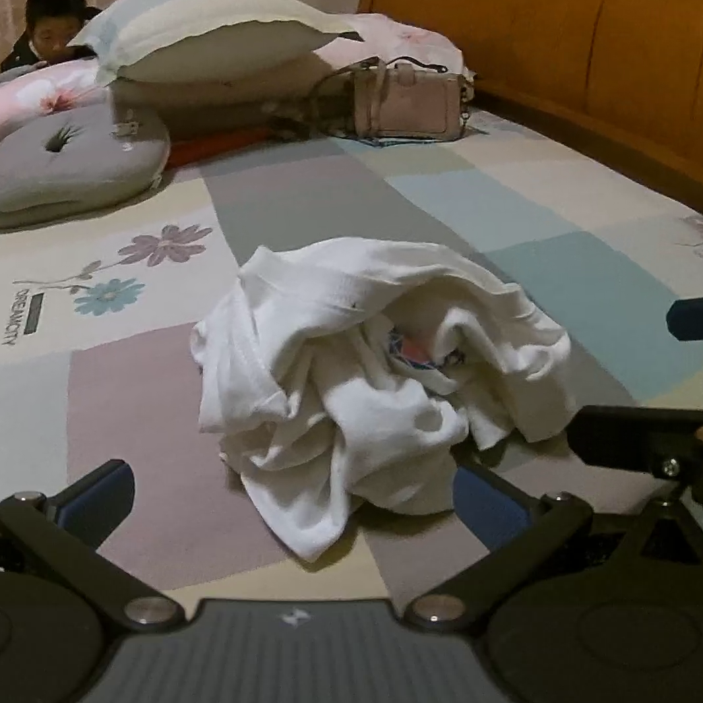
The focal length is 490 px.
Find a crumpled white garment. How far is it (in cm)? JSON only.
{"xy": [366, 394], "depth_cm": 23.4}
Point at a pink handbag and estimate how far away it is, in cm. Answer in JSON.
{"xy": [409, 101], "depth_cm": 79.0}
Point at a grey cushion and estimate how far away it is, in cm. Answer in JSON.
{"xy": [70, 168], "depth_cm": 60.7}
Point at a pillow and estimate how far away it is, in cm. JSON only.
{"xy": [207, 29], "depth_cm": 62.0}
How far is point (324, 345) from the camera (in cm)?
24.9
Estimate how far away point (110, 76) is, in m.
0.60
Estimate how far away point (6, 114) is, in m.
0.72
